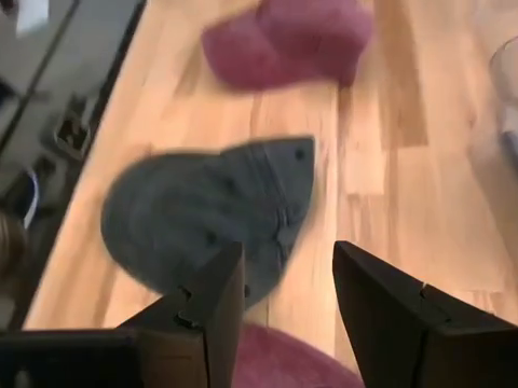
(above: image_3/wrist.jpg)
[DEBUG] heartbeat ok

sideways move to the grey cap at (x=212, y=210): left by 5.6 cm
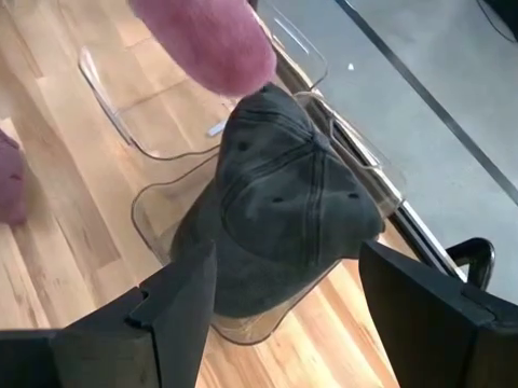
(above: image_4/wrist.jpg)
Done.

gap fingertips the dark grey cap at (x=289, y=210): 18.2 cm
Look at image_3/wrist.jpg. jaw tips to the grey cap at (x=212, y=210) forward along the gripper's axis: 19.6 cm
